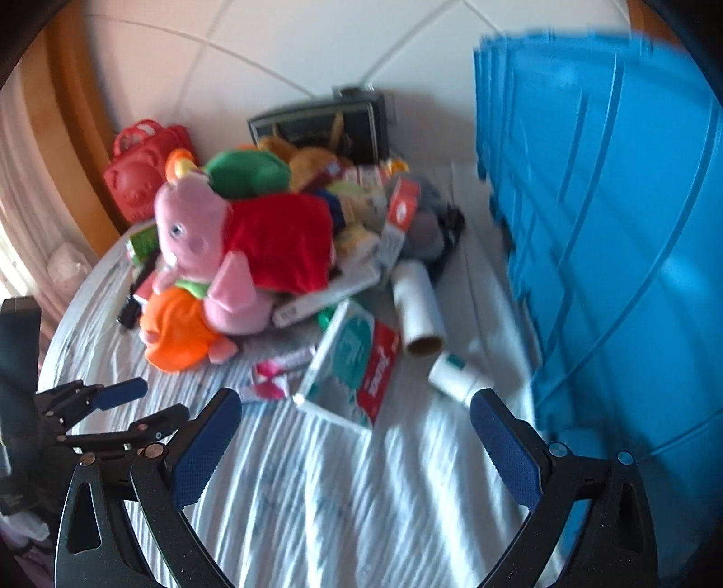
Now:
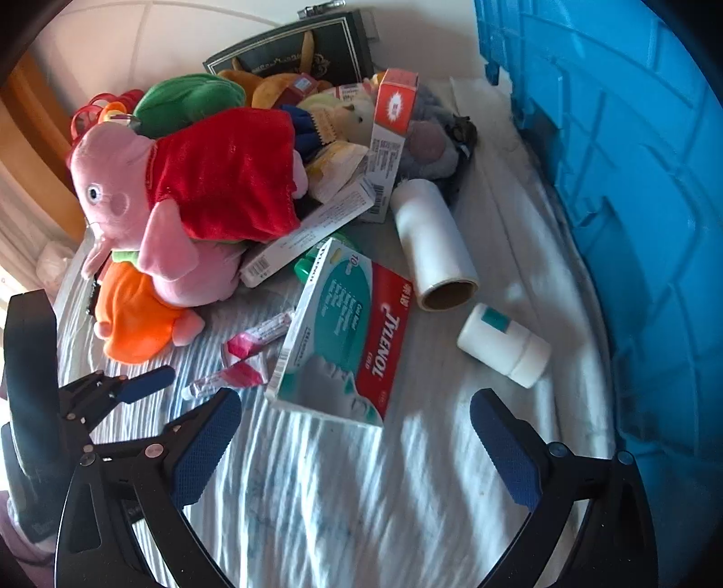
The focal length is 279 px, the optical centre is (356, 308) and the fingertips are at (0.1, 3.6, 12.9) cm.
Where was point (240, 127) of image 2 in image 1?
[298, 211]
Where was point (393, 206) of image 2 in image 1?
[392, 280]
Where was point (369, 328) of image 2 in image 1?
[368, 363]
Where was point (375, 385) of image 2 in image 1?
[370, 401]
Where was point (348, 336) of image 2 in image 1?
[354, 366]
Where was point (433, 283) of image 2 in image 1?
[415, 336]
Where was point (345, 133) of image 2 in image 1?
[363, 218]
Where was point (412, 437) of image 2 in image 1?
[392, 441]
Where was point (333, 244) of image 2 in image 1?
[350, 303]
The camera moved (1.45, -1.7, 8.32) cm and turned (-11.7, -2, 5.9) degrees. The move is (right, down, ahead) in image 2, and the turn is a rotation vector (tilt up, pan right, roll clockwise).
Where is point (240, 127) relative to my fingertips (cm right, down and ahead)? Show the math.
Match in image 1: (298, 211)
Lens distortion: too large to triangulate
Estimated depth ≈ 13.3 cm
Right of the camera ≈ -7.1 cm
Down from the camera ≈ -11.1 cm
Offset = (right, down, depth) − fingertips = (-7.1, -11.1, 13.3) − (0.1, 3.6, 12.9) = (-7.2, -14.7, 0.4) cm
Would closing now pinch that exact spot? no
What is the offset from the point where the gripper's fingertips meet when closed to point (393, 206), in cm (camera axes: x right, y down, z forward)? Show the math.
Match in image 1: (392, 280)
Lens distortion: too large to triangulate
Estimated depth ≈ 20.5 cm
Right of the camera ≈ 2.9 cm
Down from the camera ≈ -8.0 cm
Offset = (right, down, depth) − fingertips = (2.9, -8.0, 20.5) − (0.1, 3.6, 12.9) = (2.8, -11.6, 7.6) cm
Would closing now pinch that exact spot? no
